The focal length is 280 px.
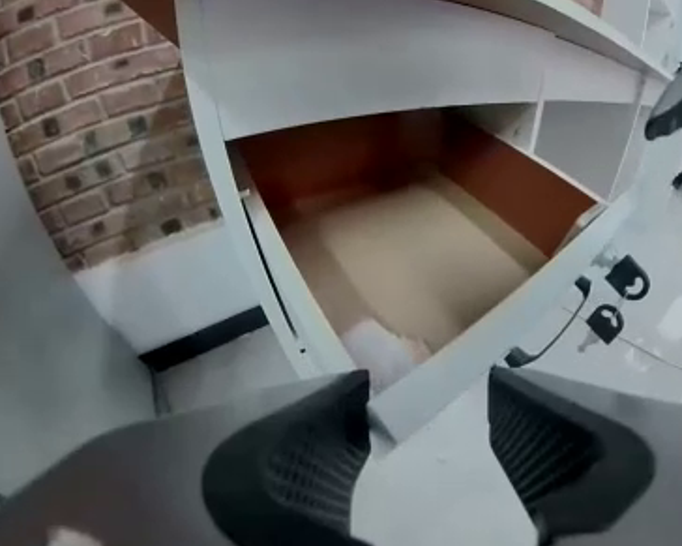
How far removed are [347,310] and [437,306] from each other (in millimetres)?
84

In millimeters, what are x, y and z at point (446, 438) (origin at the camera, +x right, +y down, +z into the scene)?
(216, 383, 578)

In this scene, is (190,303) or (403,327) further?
(190,303)

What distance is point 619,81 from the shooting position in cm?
26.5

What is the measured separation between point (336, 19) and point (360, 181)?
25.6 centimetres

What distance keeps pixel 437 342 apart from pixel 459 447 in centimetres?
49.1

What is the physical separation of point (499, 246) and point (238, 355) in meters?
0.781

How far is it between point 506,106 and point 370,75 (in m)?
0.214

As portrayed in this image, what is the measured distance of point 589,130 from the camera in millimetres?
482

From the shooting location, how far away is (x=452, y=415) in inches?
23.95

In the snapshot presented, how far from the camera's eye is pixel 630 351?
0.558m

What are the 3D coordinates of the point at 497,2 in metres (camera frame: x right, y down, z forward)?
(0.088, -0.175, 0.114)

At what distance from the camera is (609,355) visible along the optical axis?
1.892 ft

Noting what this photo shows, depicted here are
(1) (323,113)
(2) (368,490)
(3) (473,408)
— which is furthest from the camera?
(3) (473,408)

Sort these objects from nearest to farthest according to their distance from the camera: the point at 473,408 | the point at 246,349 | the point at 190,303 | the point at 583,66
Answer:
the point at 583,66 < the point at 473,408 < the point at 190,303 < the point at 246,349

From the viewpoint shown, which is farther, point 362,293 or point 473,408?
point 473,408

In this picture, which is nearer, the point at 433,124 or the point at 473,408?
the point at 433,124

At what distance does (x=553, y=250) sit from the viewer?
0.744ft

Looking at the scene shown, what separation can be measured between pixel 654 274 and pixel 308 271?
132.4cm

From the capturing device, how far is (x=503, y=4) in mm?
115

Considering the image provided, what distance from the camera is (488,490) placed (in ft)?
1.571

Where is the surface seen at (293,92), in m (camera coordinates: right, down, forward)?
(-0.031, -0.098, 0.143)

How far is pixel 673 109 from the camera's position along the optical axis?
81 mm
